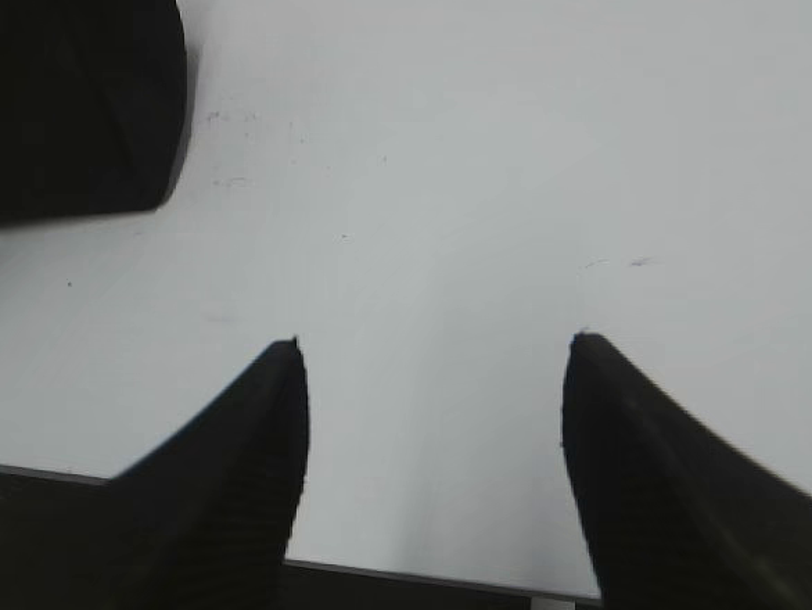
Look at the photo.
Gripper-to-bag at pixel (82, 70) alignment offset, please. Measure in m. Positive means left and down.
(+0.174, -0.014)
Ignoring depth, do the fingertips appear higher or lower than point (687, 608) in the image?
higher
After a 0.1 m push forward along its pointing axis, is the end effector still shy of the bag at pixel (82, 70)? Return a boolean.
true
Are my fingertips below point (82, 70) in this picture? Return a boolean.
true
